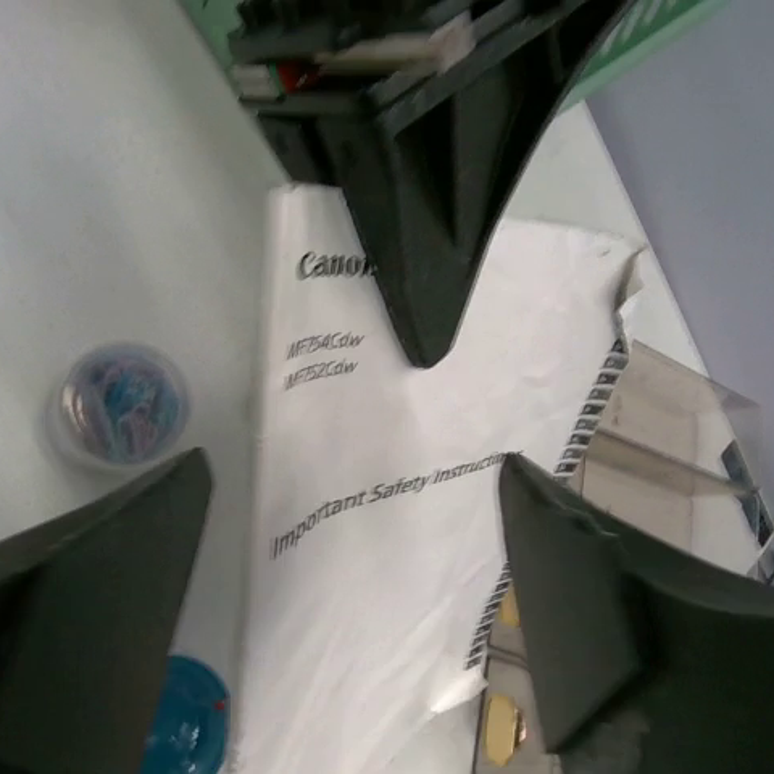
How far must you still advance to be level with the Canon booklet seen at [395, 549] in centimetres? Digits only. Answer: 1.6
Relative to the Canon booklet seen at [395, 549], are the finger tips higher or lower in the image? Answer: higher
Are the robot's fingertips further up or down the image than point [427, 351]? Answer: down
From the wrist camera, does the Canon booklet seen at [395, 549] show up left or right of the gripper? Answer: right
